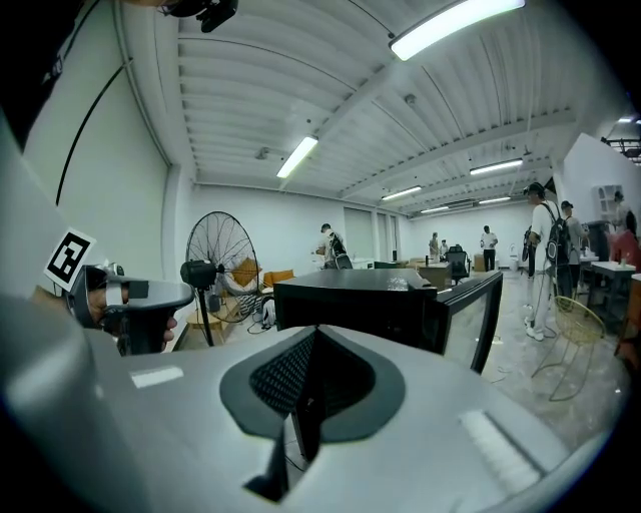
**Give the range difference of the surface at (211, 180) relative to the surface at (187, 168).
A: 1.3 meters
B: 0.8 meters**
B: 0.8 meters

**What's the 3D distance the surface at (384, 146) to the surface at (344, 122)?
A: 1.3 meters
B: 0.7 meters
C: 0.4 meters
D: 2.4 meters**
A: 1.3 meters

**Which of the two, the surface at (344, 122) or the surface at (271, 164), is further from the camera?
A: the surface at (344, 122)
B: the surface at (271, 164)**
B: the surface at (271, 164)

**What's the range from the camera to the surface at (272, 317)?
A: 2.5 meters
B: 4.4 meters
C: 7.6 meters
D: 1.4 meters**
A: 2.5 meters

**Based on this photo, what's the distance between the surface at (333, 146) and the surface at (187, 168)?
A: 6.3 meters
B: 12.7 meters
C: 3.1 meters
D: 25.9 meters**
C: 3.1 meters

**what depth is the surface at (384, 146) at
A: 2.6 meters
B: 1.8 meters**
A: 2.6 meters

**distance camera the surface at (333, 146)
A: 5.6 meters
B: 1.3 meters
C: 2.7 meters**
C: 2.7 meters

